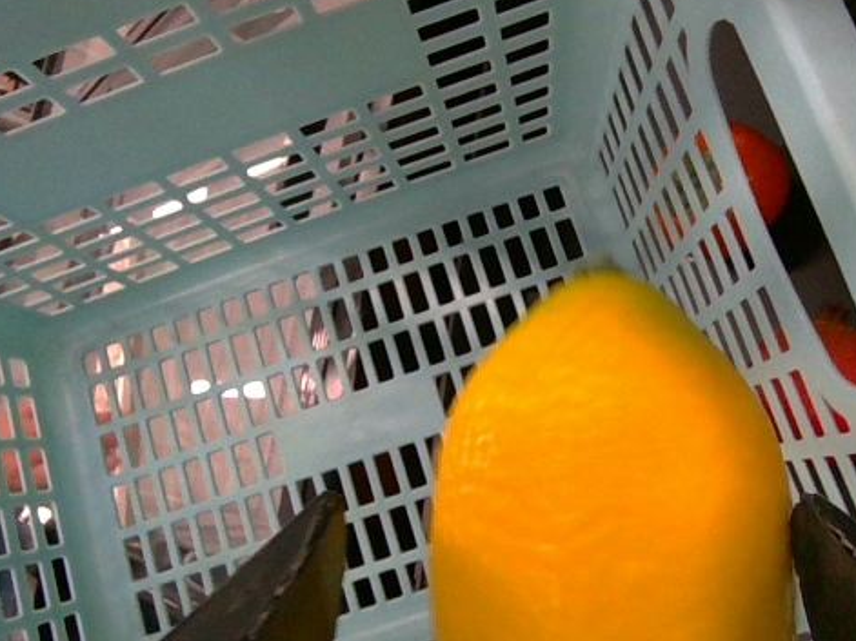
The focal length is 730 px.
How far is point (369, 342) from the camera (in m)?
0.379
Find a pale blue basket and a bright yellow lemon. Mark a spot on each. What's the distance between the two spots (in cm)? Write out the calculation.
Pale blue basket: at (193, 187), depth: about 31.4 cm
Bright yellow lemon: at (611, 532), depth: about 9.0 cm
Difference across the image: about 17.6 cm
Depth difference = 31.4 - 9.0 = 22.4 cm
Distance = sqrt(difference across the image^2 + depth difference^2) = sqrt(17.6^2 + 22.4^2) = 28.5 cm
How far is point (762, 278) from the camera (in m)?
0.241
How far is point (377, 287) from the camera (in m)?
0.381
